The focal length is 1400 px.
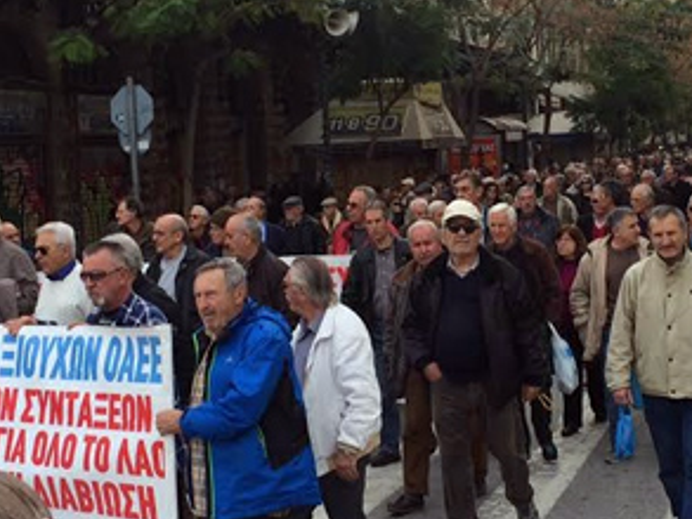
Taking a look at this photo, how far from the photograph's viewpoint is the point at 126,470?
5943mm

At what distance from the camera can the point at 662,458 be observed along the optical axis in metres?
7.34

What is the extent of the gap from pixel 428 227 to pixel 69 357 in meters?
2.25

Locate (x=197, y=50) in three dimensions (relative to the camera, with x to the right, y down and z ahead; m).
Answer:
(-2.50, -3.51, 23.86)

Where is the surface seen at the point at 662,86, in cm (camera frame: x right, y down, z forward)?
(1035, -566, 4583)

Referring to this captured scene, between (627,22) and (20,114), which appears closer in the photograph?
(20,114)

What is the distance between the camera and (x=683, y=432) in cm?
722

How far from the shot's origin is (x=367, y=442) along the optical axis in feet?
19.1

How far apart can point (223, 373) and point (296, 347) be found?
101 centimetres

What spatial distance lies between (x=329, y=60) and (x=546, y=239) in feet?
58.0

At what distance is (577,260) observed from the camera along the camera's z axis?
11.2 meters

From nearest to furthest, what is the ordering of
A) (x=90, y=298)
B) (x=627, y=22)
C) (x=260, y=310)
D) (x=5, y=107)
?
(x=260, y=310) < (x=90, y=298) < (x=5, y=107) < (x=627, y=22)

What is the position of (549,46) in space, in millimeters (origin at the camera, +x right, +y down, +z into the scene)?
(5669, -5945, 39246)

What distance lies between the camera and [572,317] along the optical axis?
10.3 metres

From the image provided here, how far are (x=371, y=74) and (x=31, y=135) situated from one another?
8.16 meters

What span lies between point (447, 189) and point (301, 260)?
11.8 m

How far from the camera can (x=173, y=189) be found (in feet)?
90.8

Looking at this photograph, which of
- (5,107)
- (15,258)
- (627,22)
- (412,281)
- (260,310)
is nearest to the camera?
(260,310)

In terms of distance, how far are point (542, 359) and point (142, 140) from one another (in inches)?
417

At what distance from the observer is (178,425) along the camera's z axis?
5230 millimetres

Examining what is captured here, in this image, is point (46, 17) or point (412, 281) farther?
point (46, 17)

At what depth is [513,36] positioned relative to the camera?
34626mm

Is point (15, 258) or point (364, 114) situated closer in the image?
point (15, 258)
